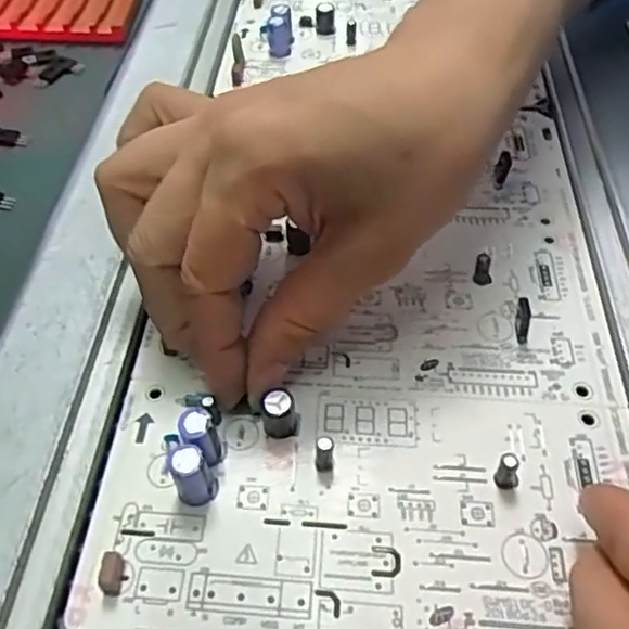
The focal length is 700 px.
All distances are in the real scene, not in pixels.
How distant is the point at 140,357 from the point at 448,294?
110 millimetres

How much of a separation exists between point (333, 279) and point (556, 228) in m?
0.113

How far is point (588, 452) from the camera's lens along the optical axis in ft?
0.706

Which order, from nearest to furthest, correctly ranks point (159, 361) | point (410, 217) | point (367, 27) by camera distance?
point (410, 217) < point (159, 361) < point (367, 27)

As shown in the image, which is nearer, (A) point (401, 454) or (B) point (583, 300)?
(A) point (401, 454)

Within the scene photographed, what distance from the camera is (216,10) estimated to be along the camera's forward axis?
36.7cm

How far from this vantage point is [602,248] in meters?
0.259

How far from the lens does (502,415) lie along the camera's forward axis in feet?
0.732

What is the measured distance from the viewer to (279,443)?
0.217 metres

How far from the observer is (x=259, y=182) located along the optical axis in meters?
0.179

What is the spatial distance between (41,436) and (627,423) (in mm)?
176

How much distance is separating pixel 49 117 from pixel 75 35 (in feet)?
0.207

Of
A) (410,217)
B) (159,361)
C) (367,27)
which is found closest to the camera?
(410,217)

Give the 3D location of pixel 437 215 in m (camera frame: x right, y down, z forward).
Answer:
(0.036, -0.029, 0.205)

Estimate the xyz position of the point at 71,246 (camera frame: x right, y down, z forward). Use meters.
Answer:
(-0.090, -0.025, 0.254)

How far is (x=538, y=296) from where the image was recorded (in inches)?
9.91

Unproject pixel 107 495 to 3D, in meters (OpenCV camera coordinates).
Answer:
(-0.061, 0.053, 0.208)

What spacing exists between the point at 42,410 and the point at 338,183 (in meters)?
0.113

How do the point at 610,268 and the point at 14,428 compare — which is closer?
the point at 14,428

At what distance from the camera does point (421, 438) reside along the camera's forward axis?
0.218 m

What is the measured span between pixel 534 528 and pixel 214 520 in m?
0.089

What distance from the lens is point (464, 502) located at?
20.6 centimetres

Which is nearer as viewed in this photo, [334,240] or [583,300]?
[334,240]
